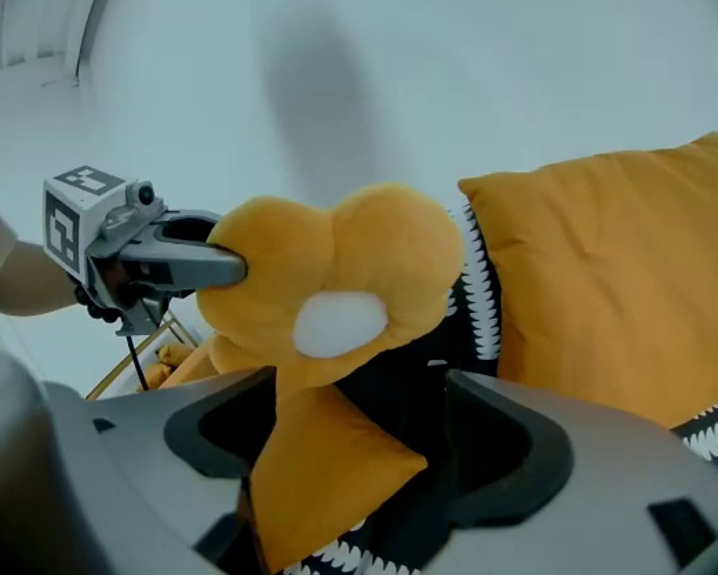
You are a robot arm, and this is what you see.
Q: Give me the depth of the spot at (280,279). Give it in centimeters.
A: That's 13.3 cm.
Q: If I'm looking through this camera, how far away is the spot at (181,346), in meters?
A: Depth: 0.827 m.
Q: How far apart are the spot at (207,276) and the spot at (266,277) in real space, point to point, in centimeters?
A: They're about 3.9 cm apart.
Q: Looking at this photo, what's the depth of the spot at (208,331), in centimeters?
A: Estimated at 109.8 cm.
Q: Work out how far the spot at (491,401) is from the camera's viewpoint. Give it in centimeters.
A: That's 5.6 cm.
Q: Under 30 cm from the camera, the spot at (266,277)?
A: yes
